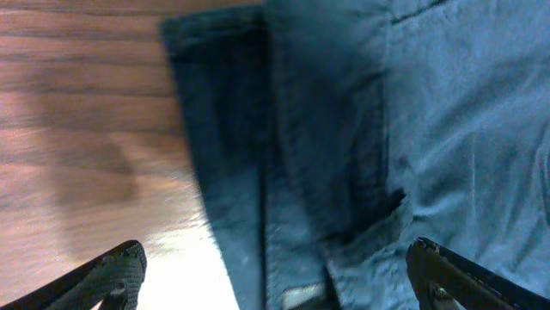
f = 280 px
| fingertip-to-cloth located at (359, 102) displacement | Right by 1.6 inches, up by 1.4 inches and forward by 2.5 inches. |
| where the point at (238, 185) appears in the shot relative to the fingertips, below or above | Above. |
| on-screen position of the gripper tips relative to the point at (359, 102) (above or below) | Below. |
